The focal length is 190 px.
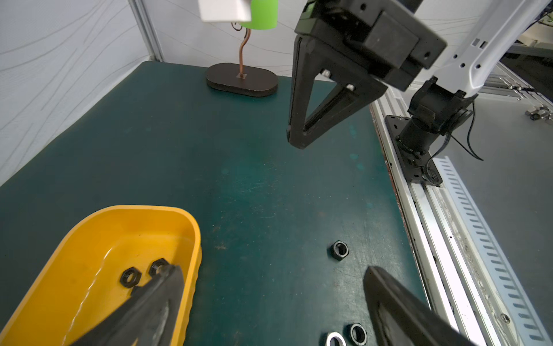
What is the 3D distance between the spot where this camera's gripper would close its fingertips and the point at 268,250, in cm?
21.6

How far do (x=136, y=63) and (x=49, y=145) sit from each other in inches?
13.61

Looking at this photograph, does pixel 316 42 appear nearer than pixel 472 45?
Yes

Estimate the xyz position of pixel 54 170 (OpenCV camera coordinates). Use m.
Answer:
(-0.407, 0.006, 0.359)

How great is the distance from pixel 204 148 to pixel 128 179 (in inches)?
5.71

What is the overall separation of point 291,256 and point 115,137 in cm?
43.1

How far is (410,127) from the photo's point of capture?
1.349ft

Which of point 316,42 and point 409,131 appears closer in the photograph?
point 316,42

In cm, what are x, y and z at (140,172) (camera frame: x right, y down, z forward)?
(-25.4, 0.9, 37.0)

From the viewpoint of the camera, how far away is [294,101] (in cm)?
15.5

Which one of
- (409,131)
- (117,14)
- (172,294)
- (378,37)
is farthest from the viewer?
(117,14)

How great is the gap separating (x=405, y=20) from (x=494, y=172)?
1.703 feet

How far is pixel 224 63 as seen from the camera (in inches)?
23.91

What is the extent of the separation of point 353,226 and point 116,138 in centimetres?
50.5

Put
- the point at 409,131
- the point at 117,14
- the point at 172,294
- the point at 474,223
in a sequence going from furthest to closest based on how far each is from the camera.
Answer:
the point at 117,14, the point at 409,131, the point at 474,223, the point at 172,294

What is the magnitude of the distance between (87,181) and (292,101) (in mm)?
409

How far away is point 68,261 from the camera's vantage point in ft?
0.765

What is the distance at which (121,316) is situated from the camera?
0.062 meters

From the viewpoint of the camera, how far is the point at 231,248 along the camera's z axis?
0.977 feet

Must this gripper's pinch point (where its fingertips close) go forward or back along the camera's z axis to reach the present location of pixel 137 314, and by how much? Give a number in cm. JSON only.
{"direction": "back", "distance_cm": 3.0}

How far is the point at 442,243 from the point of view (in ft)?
1.056

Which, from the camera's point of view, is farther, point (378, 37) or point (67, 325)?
point (67, 325)

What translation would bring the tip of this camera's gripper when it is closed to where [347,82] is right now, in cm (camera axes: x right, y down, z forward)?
(5.4, -10.8, 4.6)

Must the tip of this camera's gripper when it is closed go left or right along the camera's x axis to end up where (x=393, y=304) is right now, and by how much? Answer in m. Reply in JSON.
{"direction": "right", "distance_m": 0.046}

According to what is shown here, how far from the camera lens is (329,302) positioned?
264mm

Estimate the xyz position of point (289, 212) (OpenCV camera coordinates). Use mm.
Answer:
(28, 73, 340)

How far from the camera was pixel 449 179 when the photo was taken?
40.1 cm
